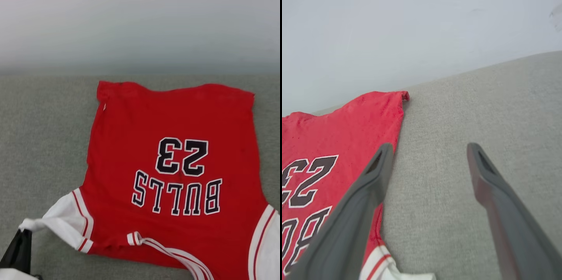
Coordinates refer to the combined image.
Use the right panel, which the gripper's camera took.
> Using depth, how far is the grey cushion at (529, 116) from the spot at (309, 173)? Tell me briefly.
Best guess: 31.8 centimetres.
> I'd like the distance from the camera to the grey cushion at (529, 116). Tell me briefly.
24.4 centimetres or so.
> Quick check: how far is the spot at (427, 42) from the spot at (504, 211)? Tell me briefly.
Looks like 52.4 centimetres.
